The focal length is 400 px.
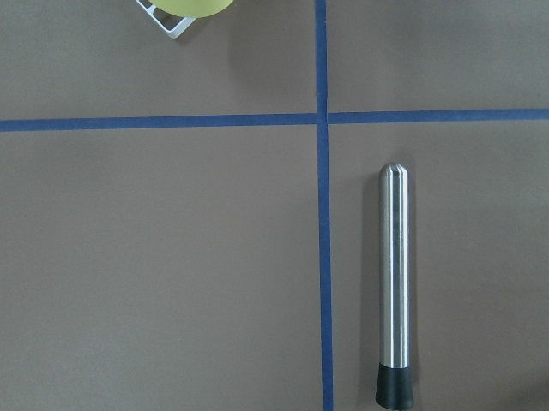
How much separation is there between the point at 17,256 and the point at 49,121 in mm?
122

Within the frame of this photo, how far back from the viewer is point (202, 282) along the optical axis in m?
0.353

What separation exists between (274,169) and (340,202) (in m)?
0.065

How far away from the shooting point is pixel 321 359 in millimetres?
357

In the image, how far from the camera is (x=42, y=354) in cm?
35.4

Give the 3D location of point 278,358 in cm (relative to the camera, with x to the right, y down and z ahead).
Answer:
(0.3, 13.5, 35.6)

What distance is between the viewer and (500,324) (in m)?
0.358

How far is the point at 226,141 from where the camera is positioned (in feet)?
1.145

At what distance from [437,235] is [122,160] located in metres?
0.286

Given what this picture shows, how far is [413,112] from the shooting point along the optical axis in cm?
35.0

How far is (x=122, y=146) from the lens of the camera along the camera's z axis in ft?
1.142

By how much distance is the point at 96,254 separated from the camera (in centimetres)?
35.1

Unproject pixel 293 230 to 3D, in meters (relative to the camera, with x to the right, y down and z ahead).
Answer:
(0.017, 0.020, 0.353)

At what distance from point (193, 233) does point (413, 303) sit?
0.206 meters

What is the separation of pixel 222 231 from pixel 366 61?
19.5 cm

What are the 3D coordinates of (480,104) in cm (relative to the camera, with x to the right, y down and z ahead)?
(18.1, -9.2, 35.1)

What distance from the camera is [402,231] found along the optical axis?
1.115 ft

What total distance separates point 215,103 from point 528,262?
1.025 feet
